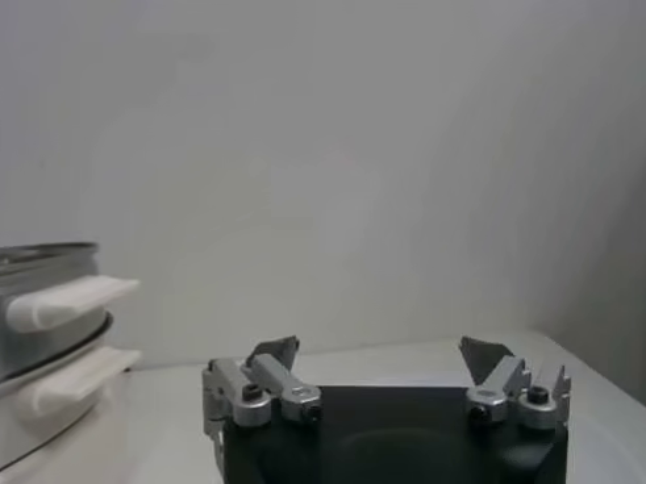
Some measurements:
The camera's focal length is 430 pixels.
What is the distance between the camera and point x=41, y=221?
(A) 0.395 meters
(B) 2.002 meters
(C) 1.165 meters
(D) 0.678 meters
(D)
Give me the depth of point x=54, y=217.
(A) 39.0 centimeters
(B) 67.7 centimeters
(B)
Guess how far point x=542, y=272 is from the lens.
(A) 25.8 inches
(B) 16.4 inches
(A)
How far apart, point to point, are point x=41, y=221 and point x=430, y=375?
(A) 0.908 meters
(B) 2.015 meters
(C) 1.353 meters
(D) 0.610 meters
(D)
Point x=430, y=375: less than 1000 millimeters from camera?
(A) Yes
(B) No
(A)
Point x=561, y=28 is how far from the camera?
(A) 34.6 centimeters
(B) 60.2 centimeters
(B)
